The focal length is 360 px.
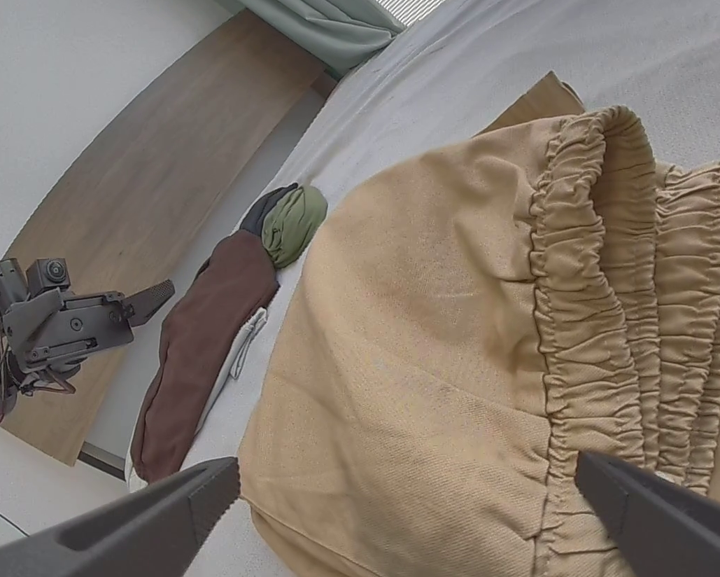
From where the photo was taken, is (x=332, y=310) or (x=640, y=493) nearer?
(x=640, y=493)

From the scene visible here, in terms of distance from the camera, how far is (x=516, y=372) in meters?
0.11

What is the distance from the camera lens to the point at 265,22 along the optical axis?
3.800 feet

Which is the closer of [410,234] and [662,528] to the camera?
[662,528]

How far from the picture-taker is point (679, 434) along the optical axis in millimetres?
74

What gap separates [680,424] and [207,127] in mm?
1209

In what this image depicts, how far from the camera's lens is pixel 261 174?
3.567ft

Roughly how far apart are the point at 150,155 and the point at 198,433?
838 millimetres

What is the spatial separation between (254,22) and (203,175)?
66.0cm

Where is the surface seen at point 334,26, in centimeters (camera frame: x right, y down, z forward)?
(-10.4, -86.5, 104.4)

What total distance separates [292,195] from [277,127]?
745 millimetres

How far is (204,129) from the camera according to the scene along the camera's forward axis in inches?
39.64

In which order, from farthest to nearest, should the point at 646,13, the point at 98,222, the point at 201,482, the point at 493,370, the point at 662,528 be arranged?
the point at 98,222, the point at 646,13, the point at 493,370, the point at 201,482, the point at 662,528

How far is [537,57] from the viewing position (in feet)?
0.82

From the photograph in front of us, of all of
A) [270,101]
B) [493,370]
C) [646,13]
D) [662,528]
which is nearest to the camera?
[662,528]

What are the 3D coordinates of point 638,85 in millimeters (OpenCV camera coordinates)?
(149, -112, 145)

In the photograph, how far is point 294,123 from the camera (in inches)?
46.15

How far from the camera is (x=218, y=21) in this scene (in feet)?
3.57

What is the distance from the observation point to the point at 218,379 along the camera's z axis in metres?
0.41

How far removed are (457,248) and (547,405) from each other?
0.08 meters

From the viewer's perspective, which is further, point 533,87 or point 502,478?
point 533,87

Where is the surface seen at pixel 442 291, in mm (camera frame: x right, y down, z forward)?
(36, 1, 155)

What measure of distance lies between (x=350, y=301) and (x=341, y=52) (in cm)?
123.2
